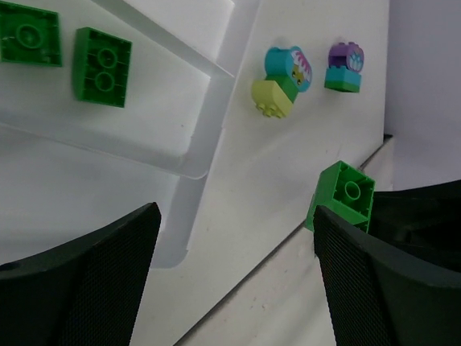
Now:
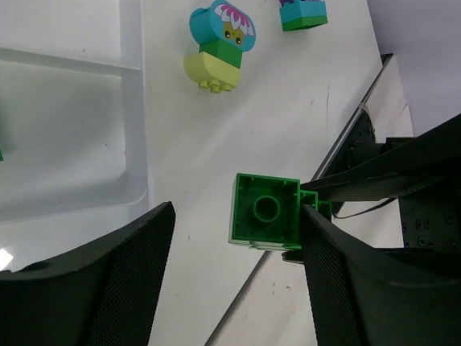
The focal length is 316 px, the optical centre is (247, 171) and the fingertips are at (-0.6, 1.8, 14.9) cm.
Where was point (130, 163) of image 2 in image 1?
[195, 147]
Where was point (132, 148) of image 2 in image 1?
[202, 135]
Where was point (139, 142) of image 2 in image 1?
[212, 132]
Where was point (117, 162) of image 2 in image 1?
[184, 142]
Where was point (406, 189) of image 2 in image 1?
[421, 221]
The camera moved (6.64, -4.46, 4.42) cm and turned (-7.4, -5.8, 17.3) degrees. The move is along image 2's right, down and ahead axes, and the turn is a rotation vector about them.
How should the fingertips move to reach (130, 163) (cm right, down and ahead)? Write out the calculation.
Match in image 1: (195, 147)
Lens distortion: small
Corrected for the turn = (195, 147) rotated by (7.4, 5.8, -17.3) degrees = (216, 118)
Disparity in x = 216 − 130 = 86 px
Pixels from centre = 216 − 247 = -31 px
Depth = (focal length × move right − pixels from centre × move ahead) ÷ disparity = (316 × 6.64 − (-31) × 4.42) ÷ 86 = (2098.24 − (-137.02)) ÷ 86 = 2235.26 ÷ 86 = 26.0 cm
Right of the camera = (x − centre x) × depth ÷ focal length = (130 − 247) × 26.0 ÷ 316 = -9.6 cm
Down from the camera = (y − centre y) × depth ÷ focal length = (163 − 171) × 26.0 ÷ 316 = -0.7 cm
From the fingertips = (right, down, depth) − fingertips = (-9.6, -0.7, 26.0) − (-0.6, 1.8, 14.9) = (-9.0, -2.5, 11.1) cm
Would the fingertips close on that exact spot? no
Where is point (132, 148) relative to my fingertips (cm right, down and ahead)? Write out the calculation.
Match in image 1: (202, 135)
Lens distortion: small
Corrected for the turn = (202, 135) rotated by (7.4, 5.8, -17.3) degrees = (218, 105)
Disparity in x = 218 − 132 = 86 px
Pixels from centre = 218 − 247 = -29 px
Depth = (focal length × move right − pixels from centre × move ahead) ÷ disparity = (316 × 6.64 − (-29) × 4.42) ÷ 86 = (2098.24 − (-128.18)) ÷ 86 = 2226.42 ÷ 86 = 25.9 cm
Right of the camera = (x − centre x) × depth ÷ focal length = (132 − 247) × 25.9 ÷ 316 = -9.4 cm
Down from the camera = (y − centre y) × depth ÷ focal length = (148 − 171) × 25.9 ÷ 316 = -1.9 cm
From the fingertips = (right, down, depth) − fingertips = (-9.4, -1.9, 25.9) − (-0.6, 1.8, 14.9) = (-8.8, -3.7, 11.0) cm
Would the fingertips close on that exact spot? no
